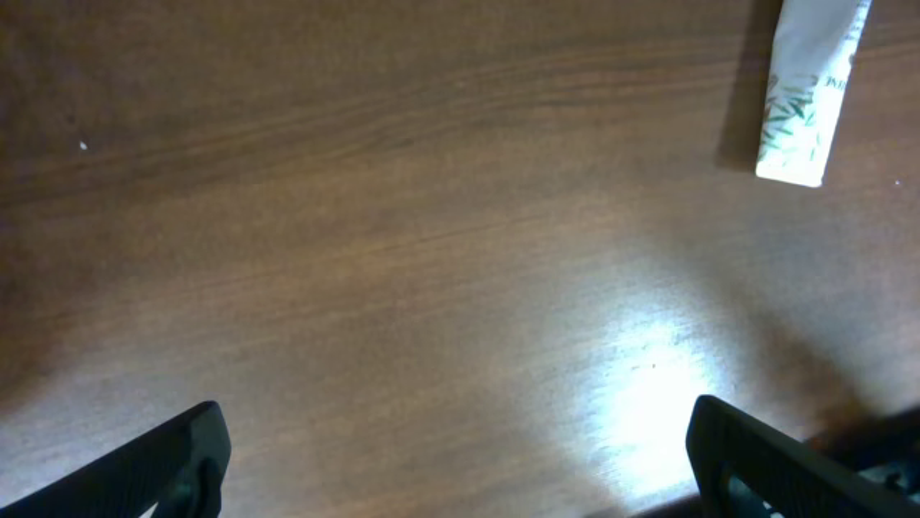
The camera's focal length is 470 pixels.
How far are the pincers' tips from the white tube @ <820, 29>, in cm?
Roughly 43.0 centimeters.
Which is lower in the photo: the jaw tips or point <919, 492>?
Point <919, 492>.
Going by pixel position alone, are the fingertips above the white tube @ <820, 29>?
No.
